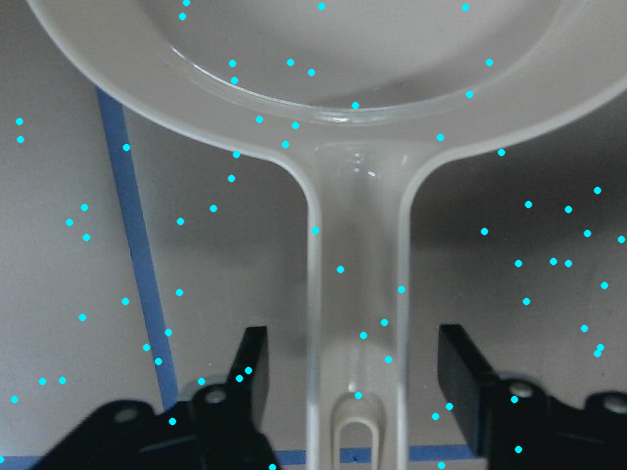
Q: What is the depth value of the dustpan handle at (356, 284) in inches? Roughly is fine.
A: 6 inches.
